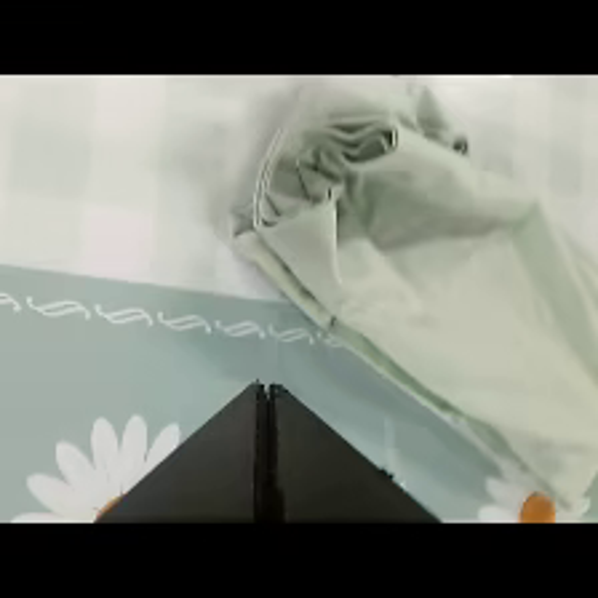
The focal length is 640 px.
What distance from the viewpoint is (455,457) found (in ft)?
1.482

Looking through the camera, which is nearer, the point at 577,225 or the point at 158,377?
the point at 158,377

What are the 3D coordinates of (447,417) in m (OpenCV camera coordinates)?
(0.118, 0.076, 0.451)

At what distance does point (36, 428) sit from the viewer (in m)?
0.325

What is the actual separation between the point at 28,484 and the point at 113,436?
0.155ft

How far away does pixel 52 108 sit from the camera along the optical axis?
343 millimetres

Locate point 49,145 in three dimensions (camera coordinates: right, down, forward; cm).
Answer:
(-12.2, -8.7, 34.0)

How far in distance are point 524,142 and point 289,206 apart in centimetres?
22.0

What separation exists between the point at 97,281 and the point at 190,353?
66 mm

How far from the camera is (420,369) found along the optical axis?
426 millimetres

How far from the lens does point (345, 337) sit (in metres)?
0.414

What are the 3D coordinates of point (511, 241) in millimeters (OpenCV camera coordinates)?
(173, -50, 477)

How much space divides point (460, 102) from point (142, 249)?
0.266 m

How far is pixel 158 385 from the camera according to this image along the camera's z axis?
1.173ft

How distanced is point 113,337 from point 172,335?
0.109ft

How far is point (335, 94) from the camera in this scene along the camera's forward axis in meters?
0.421

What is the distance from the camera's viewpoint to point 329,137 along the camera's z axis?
0.408 m

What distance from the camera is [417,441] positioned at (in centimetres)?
43.8

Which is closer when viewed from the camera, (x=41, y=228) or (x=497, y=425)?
(x=41, y=228)

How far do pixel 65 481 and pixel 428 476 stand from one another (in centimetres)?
24.0
